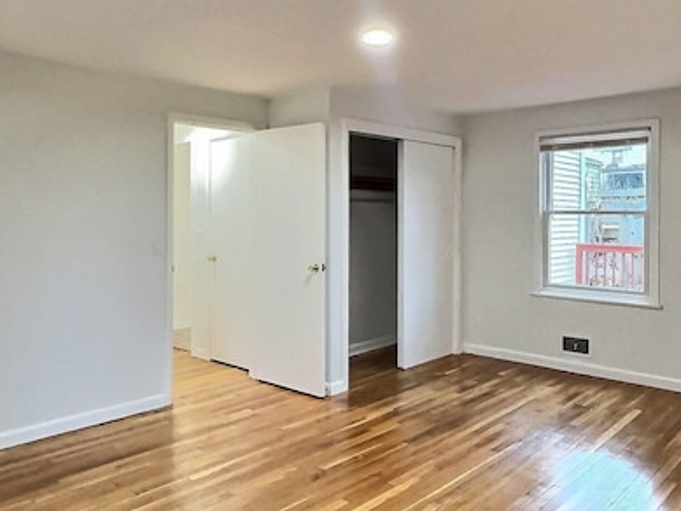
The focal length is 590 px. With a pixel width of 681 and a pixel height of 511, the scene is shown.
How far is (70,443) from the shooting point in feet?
12.5

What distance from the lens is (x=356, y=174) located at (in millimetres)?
5922

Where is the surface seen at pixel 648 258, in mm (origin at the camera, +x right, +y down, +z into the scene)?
(2506, 16, 4676)

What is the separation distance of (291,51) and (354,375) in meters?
2.88

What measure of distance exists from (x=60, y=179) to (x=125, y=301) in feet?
3.11

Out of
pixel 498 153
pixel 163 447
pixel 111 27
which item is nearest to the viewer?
pixel 111 27

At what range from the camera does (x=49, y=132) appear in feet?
12.4

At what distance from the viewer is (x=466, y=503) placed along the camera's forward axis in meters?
2.90

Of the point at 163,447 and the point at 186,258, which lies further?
the point at 186,258

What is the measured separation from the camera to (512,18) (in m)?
2.80

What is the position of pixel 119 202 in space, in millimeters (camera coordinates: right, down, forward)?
(-1533, -382, 4157)

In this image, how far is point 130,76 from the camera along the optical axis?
409 cm

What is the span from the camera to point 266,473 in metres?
3.29

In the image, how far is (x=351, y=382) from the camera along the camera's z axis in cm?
497

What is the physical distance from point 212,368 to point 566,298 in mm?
3262

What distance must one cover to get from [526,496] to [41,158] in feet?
11.3

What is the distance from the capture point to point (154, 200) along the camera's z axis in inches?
171

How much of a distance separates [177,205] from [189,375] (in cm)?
207

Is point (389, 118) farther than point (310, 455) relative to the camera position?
Yes

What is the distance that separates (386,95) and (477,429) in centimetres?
263

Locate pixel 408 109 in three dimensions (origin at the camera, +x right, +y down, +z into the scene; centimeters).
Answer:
(62, -131, 515)

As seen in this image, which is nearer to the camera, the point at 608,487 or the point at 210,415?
the point at 608,487

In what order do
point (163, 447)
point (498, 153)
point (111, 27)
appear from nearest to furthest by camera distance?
point (111, 27), point (163, 447), point (498, 153)
